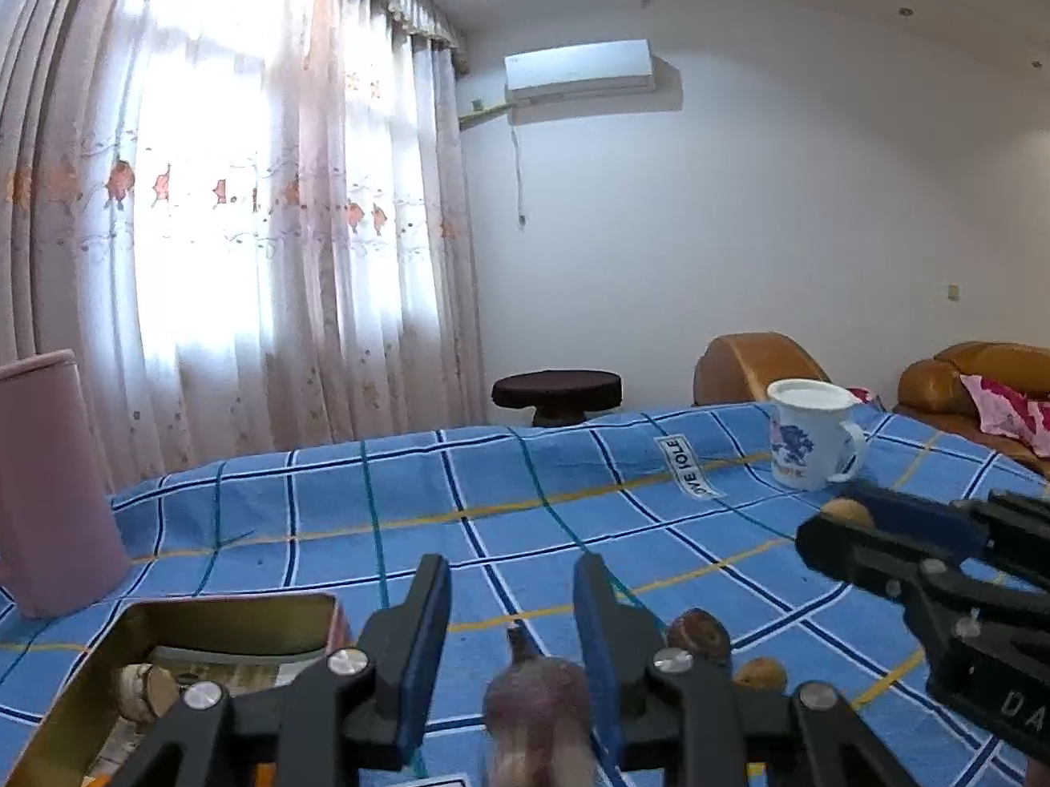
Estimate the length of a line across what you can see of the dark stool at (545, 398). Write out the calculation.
Actual size ≈ 58.4 cm
Opposite edges: (491, 398), (620, 398)
Size in pixels = 620 − 491 = 129 px
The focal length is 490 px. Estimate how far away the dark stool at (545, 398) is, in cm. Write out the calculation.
Distance from the camera = focal length × actual size / size in pixels = 490 × 58.4 / 129 = 221.8 cm
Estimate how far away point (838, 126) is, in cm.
184.6
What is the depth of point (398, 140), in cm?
184.9
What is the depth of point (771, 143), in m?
2.00
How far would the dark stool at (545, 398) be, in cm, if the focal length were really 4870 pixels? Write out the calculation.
Distance from the camera = focal length × actual size / size in pixels = 4870 × 58.4 / 129 = 2204.7 cm
